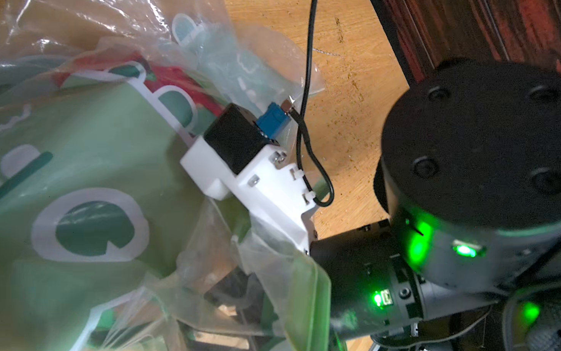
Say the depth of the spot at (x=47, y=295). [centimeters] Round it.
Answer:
around 13 centimeters
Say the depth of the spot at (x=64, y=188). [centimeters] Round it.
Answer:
around 14 centimeters
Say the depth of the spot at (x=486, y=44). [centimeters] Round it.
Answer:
around 40 centimeters
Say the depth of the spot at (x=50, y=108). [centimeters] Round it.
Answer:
around 15 centimeters
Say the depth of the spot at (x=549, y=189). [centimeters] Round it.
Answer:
around 6 centimeters
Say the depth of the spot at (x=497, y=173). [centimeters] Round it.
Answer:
around 7 centimeters
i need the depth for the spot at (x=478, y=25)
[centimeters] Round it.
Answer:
around 40 centimeters
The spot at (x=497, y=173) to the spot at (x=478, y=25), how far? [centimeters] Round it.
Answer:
around 49 centimeters
